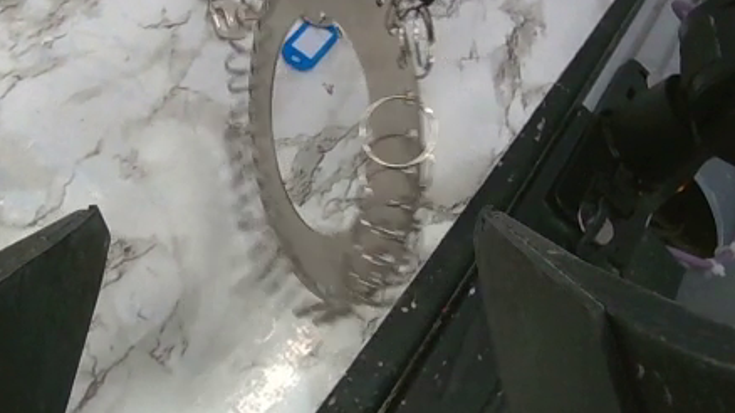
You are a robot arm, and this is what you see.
(1) Report fingertip-to-small blue-tagged key range.
(A) 16 cm (B) 68 cm (C) 42 cm (D) 25 cm
Solution: D
